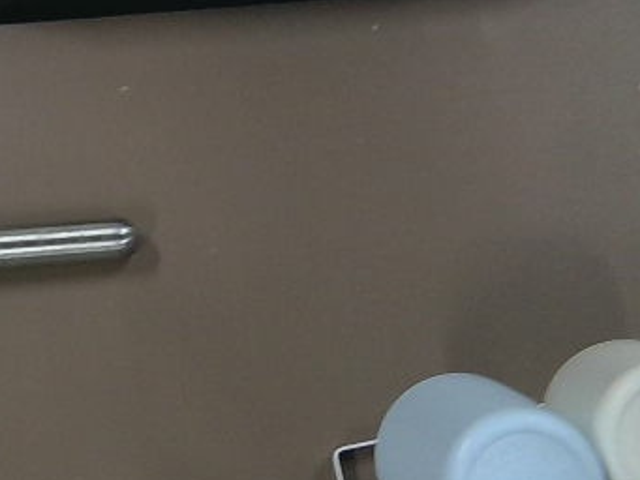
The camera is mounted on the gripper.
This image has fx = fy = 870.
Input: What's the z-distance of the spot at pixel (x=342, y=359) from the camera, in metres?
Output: Close to 0.477 metres.
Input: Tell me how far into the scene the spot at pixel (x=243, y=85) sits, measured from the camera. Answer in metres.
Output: That's 0.522 metres.
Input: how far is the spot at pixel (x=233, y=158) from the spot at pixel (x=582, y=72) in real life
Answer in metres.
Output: Straight line: 0.215 metres.
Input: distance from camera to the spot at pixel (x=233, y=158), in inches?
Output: Roughly 20.0 inches.
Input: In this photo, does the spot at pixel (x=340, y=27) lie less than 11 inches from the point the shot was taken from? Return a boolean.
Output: False
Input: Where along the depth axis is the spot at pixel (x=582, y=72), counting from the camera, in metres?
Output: The spot at pixel (x=582, y=72) sits about 0.543 metres away.
